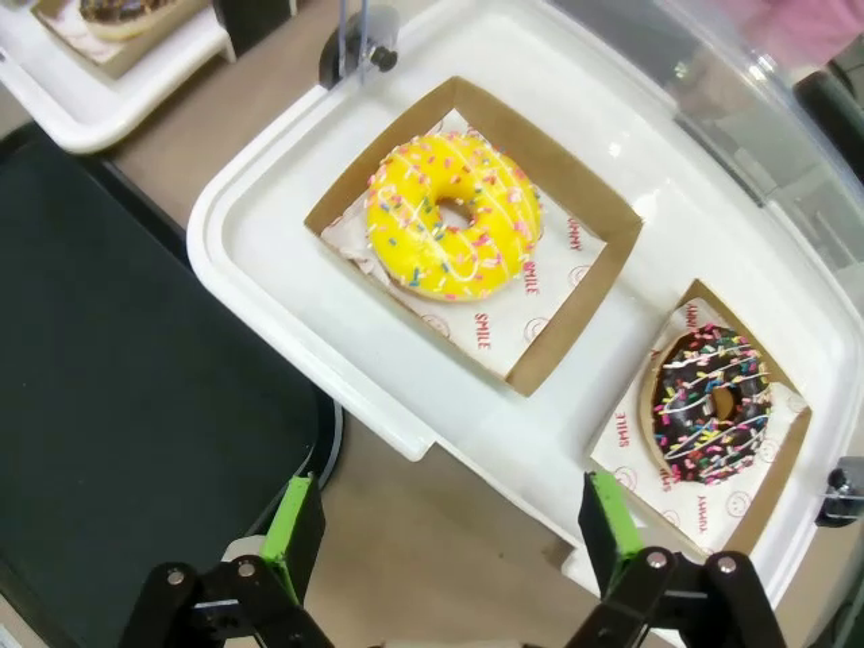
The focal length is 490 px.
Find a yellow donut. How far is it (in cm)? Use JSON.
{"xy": [442, 262], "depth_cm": 23.6}
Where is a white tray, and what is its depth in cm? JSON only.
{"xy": [334, 324], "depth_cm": 25.6}
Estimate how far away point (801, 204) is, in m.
0.279
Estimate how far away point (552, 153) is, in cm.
26.5
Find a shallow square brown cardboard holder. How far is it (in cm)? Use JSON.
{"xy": [550, 165], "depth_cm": 27.1}
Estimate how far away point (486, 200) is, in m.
0.245
